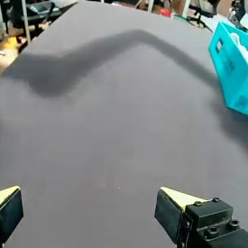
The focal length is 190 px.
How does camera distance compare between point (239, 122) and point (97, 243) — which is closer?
point (97, 243)

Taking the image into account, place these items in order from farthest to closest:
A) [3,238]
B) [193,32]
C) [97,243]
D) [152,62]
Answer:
1. [193,32]
2. [152,62]
3. [97,243]
4. [3,238]

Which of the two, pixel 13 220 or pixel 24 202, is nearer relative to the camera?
pixel 13 220

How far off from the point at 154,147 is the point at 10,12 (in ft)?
5.85

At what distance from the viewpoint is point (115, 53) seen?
1.835ft

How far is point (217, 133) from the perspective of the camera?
44.1 cm

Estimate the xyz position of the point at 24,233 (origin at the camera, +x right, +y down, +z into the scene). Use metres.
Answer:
(-0.150, 0.178, 0.236)

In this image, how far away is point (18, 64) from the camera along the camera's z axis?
464mm

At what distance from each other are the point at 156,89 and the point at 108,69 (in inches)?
5.49

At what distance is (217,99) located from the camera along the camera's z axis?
520 mm

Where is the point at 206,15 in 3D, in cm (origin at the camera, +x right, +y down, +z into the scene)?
(141.7, -171.6, 253.5)

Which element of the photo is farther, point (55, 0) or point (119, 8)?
point (55, 0)

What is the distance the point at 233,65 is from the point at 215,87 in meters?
0.09

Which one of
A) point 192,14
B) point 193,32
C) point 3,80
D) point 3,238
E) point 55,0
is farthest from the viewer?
point 192,14

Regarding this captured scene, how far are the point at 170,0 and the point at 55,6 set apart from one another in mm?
2113

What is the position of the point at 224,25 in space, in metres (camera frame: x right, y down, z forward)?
(0.434, -0.390, 0.626)

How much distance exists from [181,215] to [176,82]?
488 millimetres

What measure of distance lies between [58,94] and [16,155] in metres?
0.18

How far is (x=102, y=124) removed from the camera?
392 millimetres

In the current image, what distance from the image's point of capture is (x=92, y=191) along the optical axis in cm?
30.6

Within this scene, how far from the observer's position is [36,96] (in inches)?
15.93

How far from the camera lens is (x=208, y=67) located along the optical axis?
621mm

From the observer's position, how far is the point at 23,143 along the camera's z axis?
1.078ft
